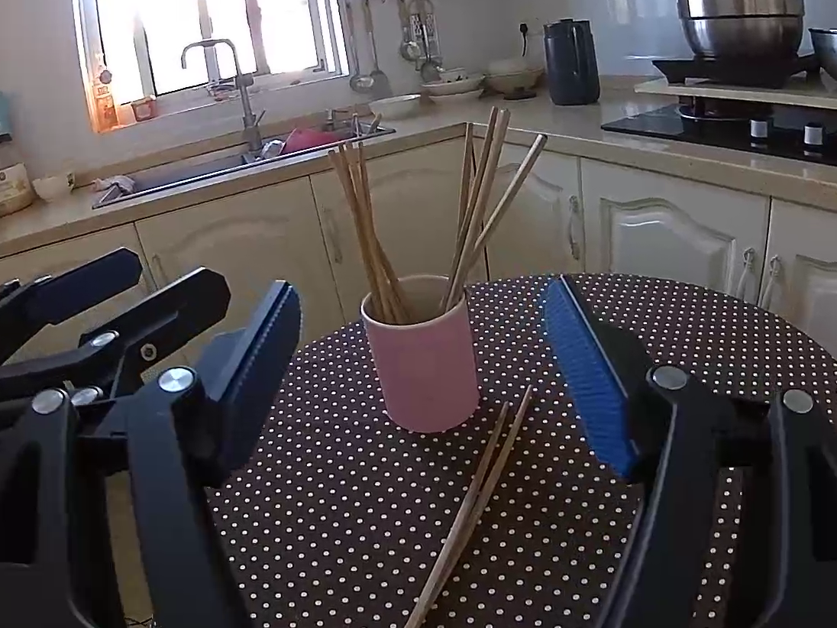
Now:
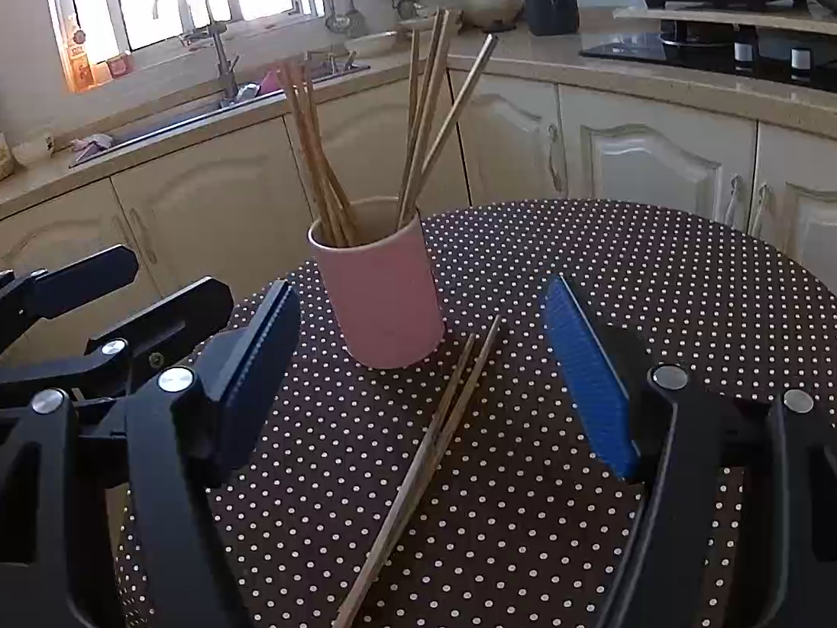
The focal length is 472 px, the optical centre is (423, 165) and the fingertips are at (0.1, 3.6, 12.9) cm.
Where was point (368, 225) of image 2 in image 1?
[416, 303]
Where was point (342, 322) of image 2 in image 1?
[385, 389]
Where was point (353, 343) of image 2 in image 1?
[394, 408]
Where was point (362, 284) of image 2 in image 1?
[412, 358]
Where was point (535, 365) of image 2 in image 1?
[565, 430]
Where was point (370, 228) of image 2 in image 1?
[418, 306]
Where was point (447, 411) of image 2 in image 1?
[486, 472]
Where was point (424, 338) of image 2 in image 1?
[461, 405]
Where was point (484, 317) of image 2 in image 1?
[516, 386]
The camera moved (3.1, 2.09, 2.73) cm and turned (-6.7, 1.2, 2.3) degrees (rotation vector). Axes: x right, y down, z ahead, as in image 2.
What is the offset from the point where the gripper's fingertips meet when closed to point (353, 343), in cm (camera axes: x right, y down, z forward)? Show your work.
Match in image 1: (394, 408)
Lens distortion: too large to triangulate
Depth by eye: about 33.9 cm
Right of the camera: about -5.4 cm
Down from the camera: about 13.6 cm
Offset = (right, down, depth) - fingertips = (-5.4, 13.6, 33.9) - (0.1, 3.6, 12.9) = (-5.5, 10.0, 21.0) cm
Would the fingertips close on that exact spot? no
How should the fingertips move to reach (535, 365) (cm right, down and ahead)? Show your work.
Match in image 1: (565, 430)
Lens distortion: too large to triangulate
Depth by eye: about 30.8 cm
Right of the camera: about 8.0 cm
Down from the camera: about 14.3 cm
Offset = (right, down, depth) - fingertips = (8.0, 14.3, 30.8) - (0.1, 3.6, 12.9) = (7.9, 10.7, 17.9) cm
Would the fingertips close on that exact spot? no
